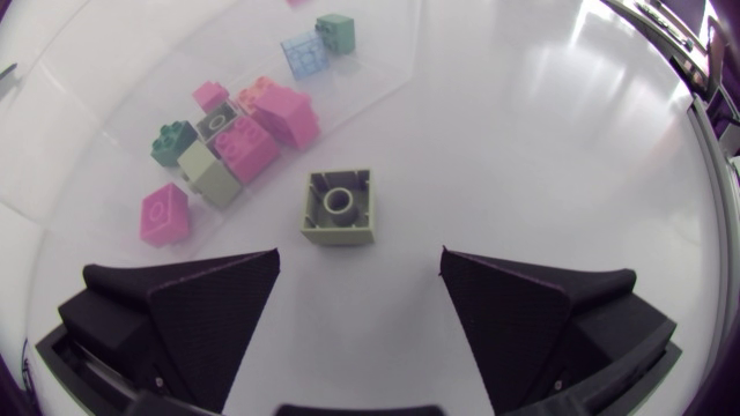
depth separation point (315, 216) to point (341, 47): 9.1 centimetres.
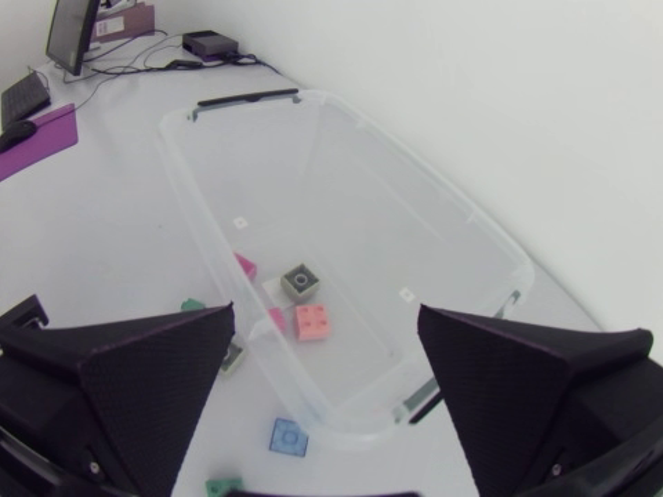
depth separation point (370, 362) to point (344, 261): 7.9 centimetres.
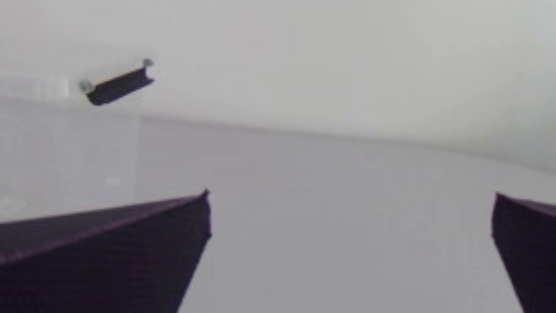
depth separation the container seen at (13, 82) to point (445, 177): 34.7 centimetres.
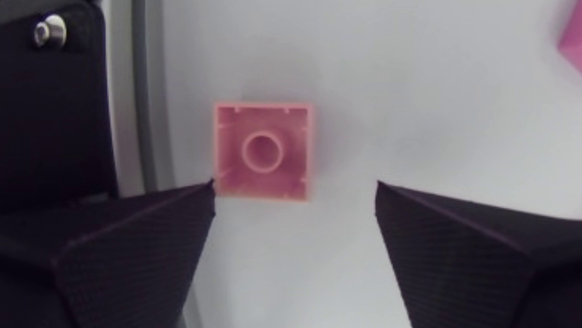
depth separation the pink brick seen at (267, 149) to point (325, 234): 2.3 centimetres.
